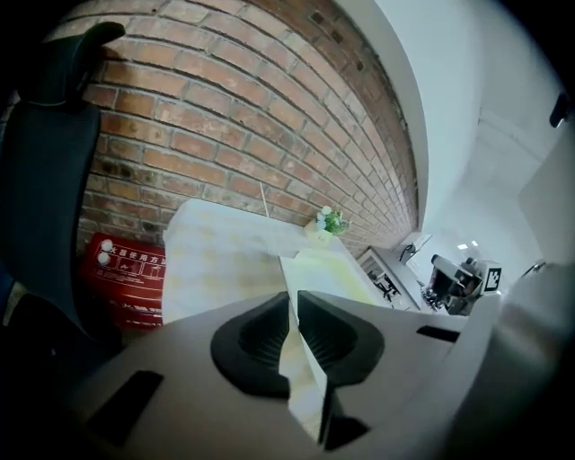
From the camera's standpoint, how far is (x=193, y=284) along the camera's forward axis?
0.669 feet

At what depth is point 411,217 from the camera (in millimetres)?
1434

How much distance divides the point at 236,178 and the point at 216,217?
0.13m

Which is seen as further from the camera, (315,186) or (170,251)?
(315,186)

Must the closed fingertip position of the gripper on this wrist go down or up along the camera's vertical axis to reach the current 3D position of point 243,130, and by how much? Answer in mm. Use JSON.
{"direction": "up", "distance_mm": 296}

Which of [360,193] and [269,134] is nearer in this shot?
[269,134]

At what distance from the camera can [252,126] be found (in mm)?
291

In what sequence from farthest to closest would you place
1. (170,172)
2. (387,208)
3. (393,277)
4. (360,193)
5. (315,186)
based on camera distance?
(393,277) > (387,208) > (360,193) > (315,186) > (170,172)

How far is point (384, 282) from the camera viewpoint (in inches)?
88.56

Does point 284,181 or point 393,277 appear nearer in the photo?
point 284,181

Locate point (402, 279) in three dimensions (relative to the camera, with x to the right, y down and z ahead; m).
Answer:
(1.158, 0.533, 1.089)

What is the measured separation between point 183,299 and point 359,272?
2.289ft

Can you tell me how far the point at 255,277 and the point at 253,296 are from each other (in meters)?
0.05

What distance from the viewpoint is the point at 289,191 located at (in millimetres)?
474

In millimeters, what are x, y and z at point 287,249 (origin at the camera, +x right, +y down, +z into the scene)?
(-2, 72, 444)

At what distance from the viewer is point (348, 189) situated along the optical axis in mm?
585

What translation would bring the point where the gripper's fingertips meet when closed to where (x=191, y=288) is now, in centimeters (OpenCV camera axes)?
(-17.7, 5.4, 8.6)

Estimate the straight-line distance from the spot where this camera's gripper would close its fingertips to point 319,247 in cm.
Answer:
49.4

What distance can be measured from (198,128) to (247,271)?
359 mm

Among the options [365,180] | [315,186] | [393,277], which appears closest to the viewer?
[315,186]

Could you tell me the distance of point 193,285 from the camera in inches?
8.00

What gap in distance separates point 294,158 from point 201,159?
0.867ft

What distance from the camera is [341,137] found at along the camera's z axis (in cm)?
40.0

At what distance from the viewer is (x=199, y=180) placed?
325mm

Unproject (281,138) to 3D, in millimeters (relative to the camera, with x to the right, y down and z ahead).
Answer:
(-19, -248, 340)

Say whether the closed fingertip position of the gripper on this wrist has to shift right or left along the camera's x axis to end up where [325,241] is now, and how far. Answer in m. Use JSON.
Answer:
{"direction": "right", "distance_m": 0.157}

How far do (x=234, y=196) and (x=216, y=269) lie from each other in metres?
0.24
